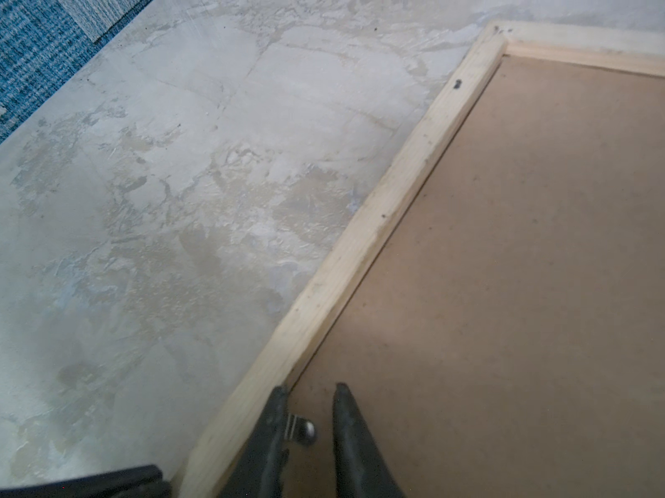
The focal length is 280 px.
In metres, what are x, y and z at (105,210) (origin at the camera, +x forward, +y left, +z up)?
(0.189, 0.164, 0.026)

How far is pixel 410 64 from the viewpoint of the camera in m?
0.182

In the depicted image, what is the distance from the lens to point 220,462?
93mm

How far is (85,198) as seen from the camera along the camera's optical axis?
20.0cm

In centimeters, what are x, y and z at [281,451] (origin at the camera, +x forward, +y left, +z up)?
(8.0, 1.5, -5.4)

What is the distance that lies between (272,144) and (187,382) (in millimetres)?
136

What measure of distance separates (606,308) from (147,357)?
19.2 centimetres

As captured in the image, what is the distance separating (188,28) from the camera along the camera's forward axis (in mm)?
284

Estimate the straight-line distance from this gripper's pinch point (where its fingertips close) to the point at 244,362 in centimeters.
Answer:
4.3

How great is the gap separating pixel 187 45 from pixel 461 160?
285 millimetres

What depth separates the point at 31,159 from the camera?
0.805 feet

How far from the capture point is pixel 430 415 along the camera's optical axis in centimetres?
10.2

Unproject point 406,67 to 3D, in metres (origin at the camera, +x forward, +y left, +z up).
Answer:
(0.182, -0.046, 0.108)

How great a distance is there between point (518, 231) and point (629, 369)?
0.053m

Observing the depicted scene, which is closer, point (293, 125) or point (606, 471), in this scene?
point (606, 471)

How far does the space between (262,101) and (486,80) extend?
14.2 centimetres

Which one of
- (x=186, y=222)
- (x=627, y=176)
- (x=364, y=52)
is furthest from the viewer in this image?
(x=364, y=52)

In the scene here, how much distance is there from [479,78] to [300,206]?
114 millimetres

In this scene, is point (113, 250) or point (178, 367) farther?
point (113, 250)

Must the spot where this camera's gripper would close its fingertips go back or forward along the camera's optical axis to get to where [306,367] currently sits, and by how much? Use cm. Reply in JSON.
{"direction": "forward", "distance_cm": 1.8}

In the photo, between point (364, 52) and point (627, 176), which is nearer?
point (627, 176)

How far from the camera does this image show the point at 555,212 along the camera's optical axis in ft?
0.407

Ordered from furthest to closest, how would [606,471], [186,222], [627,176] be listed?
[186,222]
[627,176]
[606,471]

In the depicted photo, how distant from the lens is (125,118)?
0.236 metres

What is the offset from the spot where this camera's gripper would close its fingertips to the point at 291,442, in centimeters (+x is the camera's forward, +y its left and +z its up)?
(0.9, 0.6, -1.8)

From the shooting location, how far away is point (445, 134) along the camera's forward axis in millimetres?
140

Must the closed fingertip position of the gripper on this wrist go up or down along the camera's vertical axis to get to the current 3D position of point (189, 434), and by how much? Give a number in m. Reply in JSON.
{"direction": "down", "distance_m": 0.024}
